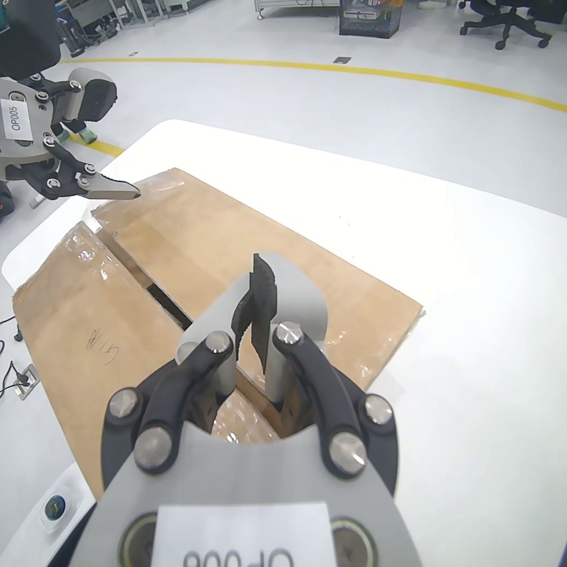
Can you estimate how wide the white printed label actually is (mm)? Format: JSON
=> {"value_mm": 18}
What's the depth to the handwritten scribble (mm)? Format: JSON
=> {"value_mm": 206}
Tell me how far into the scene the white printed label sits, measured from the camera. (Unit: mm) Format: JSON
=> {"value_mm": 186}
